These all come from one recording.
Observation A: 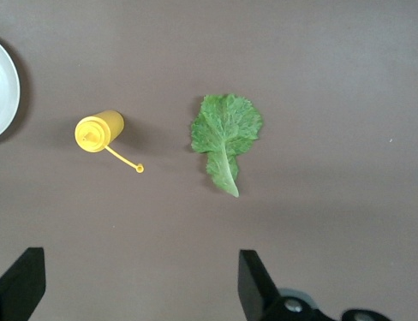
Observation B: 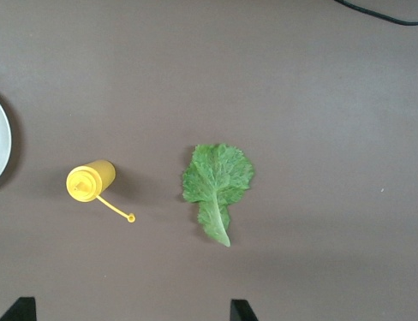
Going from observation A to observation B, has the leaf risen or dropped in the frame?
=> Dropped.
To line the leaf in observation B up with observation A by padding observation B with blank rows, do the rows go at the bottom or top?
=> Bottom.
